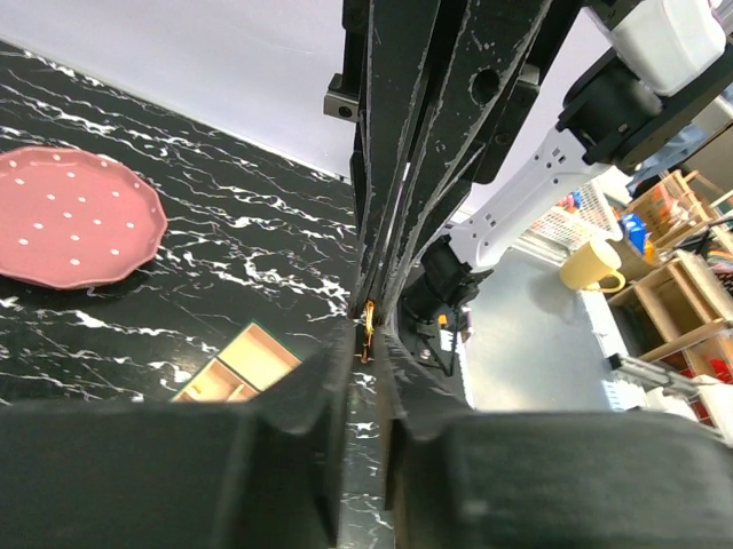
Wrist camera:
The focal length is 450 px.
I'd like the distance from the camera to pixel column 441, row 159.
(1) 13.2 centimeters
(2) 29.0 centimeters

1

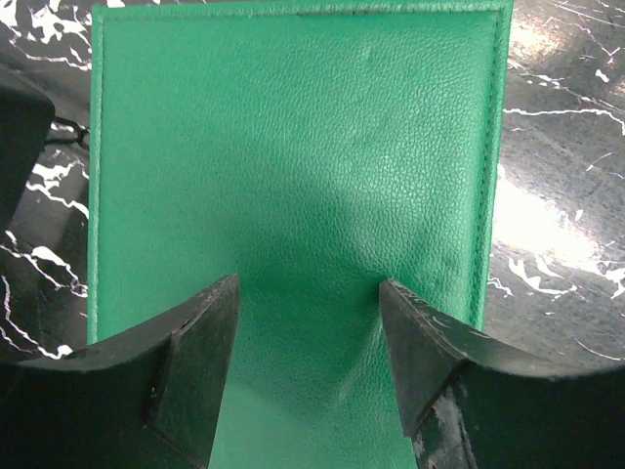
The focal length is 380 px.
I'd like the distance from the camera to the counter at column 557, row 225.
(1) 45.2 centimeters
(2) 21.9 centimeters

2

